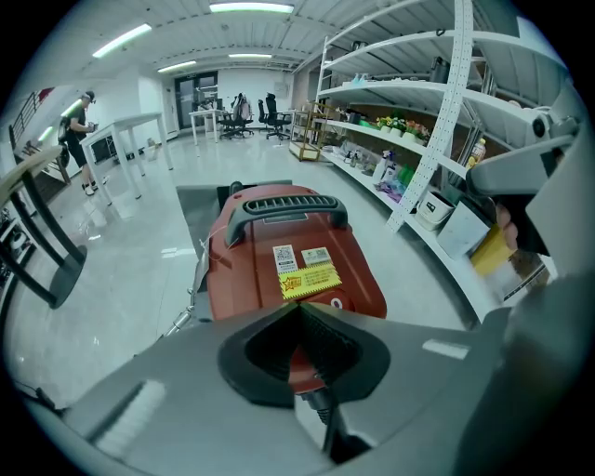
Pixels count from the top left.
- red shell in view: Yes
- farther from lens, the spot at <246, 279> or the spot at <213, 220>: The spot at <213, 220>
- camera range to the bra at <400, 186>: Not found
- 3D distance between the spot at <346, 141> and the spot at <323, 256>: 85.3 inches
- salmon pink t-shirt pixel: Salmon pink t-shirt not visible
